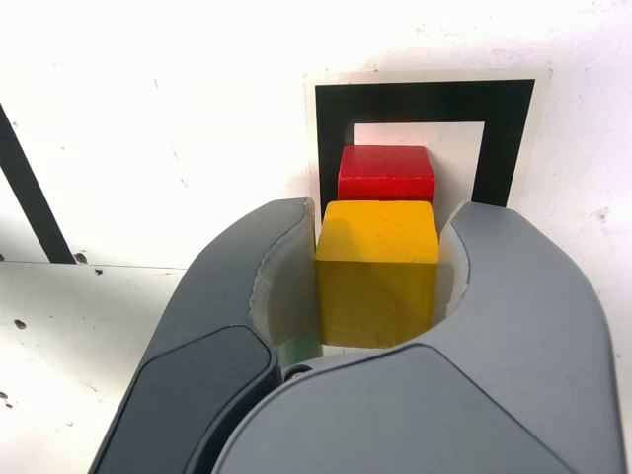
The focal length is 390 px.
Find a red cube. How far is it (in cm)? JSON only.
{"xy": [376, 173], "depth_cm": 16.3}
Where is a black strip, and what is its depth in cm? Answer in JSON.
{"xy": [14, 163], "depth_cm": 22.4}
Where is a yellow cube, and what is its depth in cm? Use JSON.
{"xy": [396, 290], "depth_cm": 12.1}
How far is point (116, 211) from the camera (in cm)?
23.3
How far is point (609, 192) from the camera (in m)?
0.19
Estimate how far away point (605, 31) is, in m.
0.16
